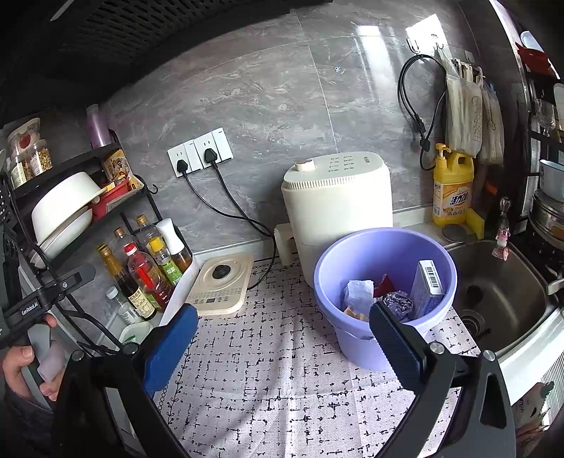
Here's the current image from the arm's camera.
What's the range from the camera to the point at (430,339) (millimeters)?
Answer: 285 mm.
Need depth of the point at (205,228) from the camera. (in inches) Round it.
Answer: 25 in.
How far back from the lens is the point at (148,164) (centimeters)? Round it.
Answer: 52 cm.
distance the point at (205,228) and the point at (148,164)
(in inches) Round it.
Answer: 11 in.
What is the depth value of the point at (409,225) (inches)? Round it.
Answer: 23 in.
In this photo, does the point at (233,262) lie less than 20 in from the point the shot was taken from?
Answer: No.
